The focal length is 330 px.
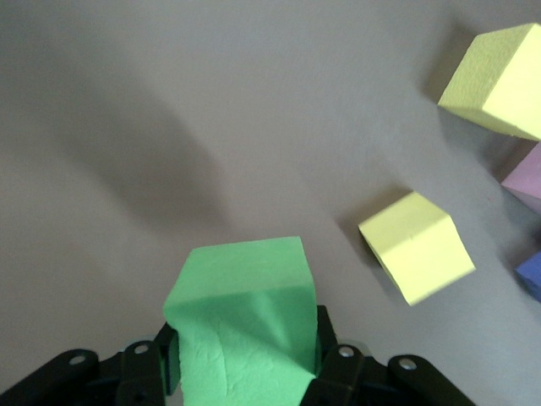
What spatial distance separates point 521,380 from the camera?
411 millimetres

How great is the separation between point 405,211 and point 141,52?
257 millimetres

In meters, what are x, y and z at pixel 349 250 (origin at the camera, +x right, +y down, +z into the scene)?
(0.076, 0.044, 0.327)

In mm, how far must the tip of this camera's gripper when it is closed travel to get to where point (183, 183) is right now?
166

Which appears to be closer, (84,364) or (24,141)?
(84,364)

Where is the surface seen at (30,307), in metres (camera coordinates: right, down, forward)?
(-0.239, 0.100, 0.321)

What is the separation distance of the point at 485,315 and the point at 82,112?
0.458 meters

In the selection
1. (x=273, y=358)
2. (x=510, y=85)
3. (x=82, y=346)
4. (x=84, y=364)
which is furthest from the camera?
(x=82, y=346)

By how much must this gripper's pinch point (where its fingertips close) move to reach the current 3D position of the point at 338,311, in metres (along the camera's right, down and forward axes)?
(0.080, 0.050, 0.186)

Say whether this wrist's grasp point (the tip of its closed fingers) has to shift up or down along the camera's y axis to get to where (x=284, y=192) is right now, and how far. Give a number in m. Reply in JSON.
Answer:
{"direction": "up", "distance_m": 0.075}

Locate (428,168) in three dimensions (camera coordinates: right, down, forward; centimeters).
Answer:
(14.5, -3.5, 30.4)

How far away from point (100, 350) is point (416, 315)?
0.345 meters

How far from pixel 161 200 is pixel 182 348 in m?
0.190

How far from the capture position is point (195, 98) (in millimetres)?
266

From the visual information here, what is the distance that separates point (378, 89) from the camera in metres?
0.275

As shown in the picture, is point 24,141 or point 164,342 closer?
point 164,342

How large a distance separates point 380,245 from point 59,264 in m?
0.296

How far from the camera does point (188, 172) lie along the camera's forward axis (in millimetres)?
287

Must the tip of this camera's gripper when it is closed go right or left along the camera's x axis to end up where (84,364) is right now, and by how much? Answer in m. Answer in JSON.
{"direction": "left", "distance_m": 0.051}

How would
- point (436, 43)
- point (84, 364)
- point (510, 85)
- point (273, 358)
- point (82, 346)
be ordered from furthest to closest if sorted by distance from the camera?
point (82, 346) > point (436, 43) > point (510, 85) > point (273, 358) > point (84, 364)

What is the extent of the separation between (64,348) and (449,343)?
0.427 meters

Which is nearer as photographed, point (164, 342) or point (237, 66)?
point (164, 342)

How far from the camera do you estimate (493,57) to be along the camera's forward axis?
0.239 metres

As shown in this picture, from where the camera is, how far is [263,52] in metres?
0.258

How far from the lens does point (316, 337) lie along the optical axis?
131 millimetres

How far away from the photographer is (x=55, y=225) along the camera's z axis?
0.294 metres

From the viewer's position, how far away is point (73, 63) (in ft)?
0.821
